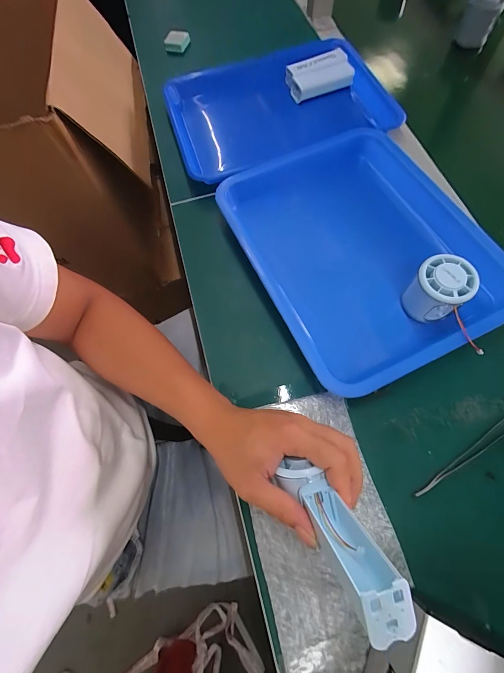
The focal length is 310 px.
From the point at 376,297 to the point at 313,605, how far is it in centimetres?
41.4

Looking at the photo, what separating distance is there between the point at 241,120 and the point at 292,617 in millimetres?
810

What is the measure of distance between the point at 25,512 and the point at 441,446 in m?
0.375

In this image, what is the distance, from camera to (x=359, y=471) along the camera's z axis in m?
0.263

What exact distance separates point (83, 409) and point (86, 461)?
0.053 m

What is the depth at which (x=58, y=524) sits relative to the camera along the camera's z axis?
0.258 metres

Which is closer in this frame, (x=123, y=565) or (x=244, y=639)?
(x=123, y=565)

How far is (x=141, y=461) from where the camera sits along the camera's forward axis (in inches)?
14.00

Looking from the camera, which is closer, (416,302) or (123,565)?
(416,302)

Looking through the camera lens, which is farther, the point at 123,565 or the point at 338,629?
the point at 123,565

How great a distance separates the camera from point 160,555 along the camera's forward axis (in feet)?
1.413

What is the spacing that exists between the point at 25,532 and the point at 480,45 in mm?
944

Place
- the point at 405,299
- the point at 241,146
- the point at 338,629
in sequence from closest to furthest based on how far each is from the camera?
the point at 338,629, the point at 405,299, the point at 241,146

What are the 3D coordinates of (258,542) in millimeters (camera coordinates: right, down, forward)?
(6, 188, 284)

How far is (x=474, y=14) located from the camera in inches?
21.02

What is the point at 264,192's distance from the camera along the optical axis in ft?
1.524

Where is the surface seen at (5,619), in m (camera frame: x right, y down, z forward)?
(-0.162, 0.186, 0.205)

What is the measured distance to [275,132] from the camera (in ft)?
2.075

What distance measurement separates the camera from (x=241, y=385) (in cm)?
37.3

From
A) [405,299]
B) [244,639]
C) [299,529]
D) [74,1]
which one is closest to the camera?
[299,529]

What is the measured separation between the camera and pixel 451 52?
584 mm

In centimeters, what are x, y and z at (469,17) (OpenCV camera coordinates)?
(37.7, -55.5, 54.2)

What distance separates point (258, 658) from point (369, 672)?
80.0cm
